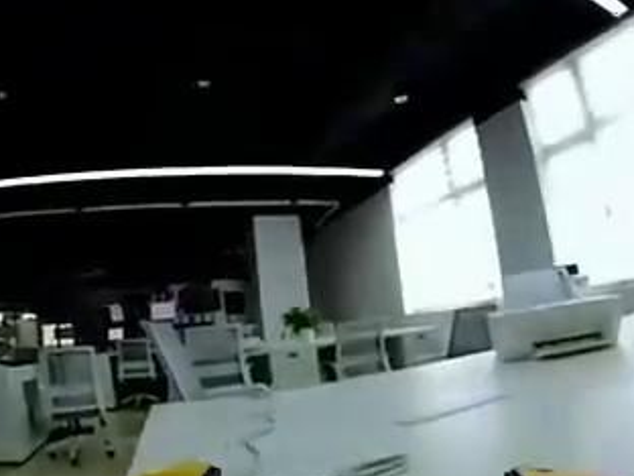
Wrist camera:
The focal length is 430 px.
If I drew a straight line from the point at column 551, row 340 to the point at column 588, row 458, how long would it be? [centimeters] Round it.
88
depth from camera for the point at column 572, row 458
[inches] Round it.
14
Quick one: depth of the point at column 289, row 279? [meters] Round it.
6.03
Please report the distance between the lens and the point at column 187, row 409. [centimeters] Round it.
96
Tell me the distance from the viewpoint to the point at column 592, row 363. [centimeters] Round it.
87
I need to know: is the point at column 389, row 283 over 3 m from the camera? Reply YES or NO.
YES
